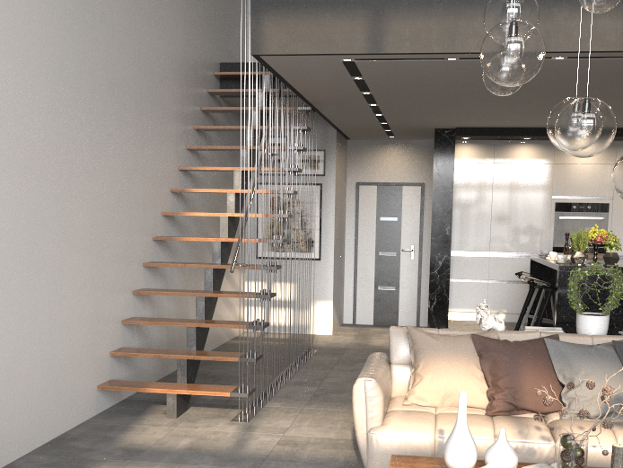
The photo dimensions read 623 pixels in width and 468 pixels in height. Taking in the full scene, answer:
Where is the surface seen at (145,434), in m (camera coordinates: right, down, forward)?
(-1.16, 1.39, 5.38)

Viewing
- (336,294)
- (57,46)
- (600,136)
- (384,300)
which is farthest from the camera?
(384,300)

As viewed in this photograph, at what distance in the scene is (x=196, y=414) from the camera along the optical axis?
596 centimetres

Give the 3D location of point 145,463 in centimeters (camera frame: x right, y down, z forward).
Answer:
(-102, 141, 474)

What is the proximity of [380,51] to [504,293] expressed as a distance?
532 centimetres

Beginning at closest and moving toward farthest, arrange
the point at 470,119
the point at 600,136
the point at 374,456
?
1. the point at 600,136
2. the point at 374,456
3. the point at 470,119

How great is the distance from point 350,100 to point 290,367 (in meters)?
2.68

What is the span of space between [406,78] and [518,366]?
9.14 ft

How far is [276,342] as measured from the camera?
957cm

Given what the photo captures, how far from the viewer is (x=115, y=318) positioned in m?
6.27

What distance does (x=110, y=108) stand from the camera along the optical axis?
6218 mm

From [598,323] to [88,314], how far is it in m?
3.61

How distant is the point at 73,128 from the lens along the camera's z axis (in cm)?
559

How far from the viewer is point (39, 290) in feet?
16.7

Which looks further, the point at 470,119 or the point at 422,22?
the point at 470,119

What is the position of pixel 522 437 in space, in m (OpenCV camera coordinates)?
(1.16, 1.11, 4.18)

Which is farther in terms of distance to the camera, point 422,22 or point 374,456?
point 422,22

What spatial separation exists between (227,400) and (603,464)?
3.29 metres

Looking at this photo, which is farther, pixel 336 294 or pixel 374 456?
pixel 336 294

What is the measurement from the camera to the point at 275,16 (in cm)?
566

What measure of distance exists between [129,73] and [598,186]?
19.8ft

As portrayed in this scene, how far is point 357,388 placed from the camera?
14.4ft

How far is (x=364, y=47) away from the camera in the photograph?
557 centimetres
